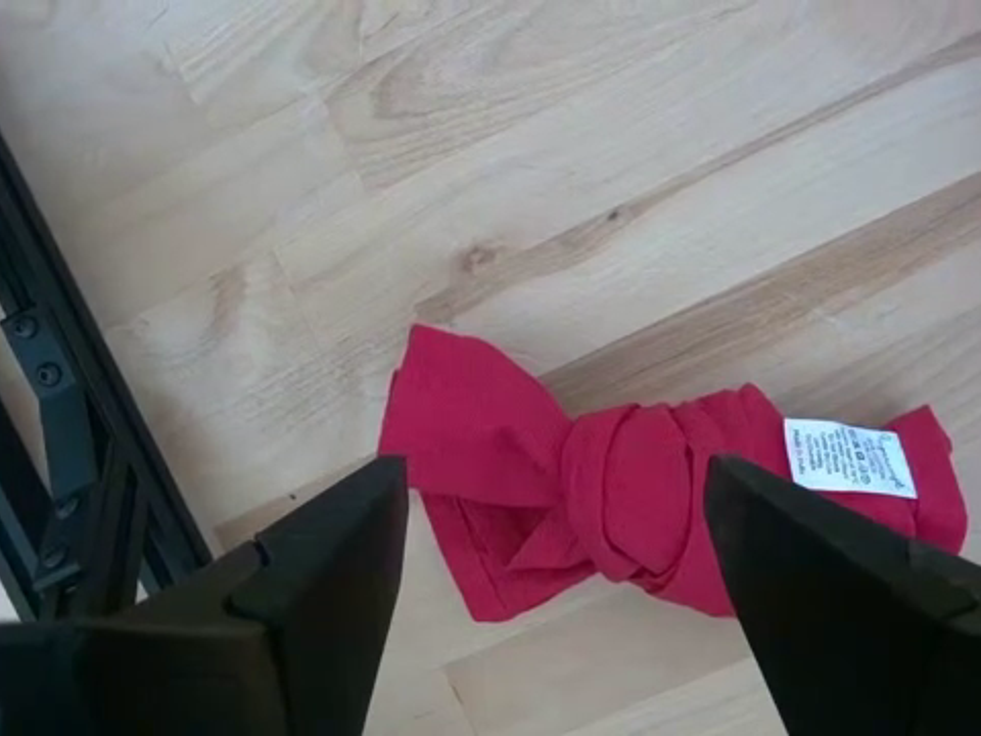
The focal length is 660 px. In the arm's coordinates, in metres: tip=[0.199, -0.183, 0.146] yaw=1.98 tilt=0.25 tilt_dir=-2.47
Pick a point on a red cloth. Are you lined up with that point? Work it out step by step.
Red cloth: pixel (563, 497)
Where the gripper would land: (555, 378)
Offset right in the picture ≈ 0.003 m
Offset up in the picture ≈ -0.036 m
Picture right, in the arm's axes = (cos(yaw), sin(yaw)) = (cos(1.98), sin(1.98)) = (-0.398, 0.917)
Picture up, in the arm's axes = (-sin(yaw), cos(yaw)) = (-0.917, -0.398)
Move = offset right × picture right + offset up × picture up = 0.003 × (-0.398, 0.917) + (-0.036) × (-0.917, -0.398) = (0.032, 0.017) m
New position = tip + move = (0.199, -0.183) + (0.032, 0.017) = (0.231, -0.166) m
Distance to move = √(0.032² + 0.017²) = 0.036 m
Lined up (within 0.02 m)? 0.036 ≥ 0.02, so no
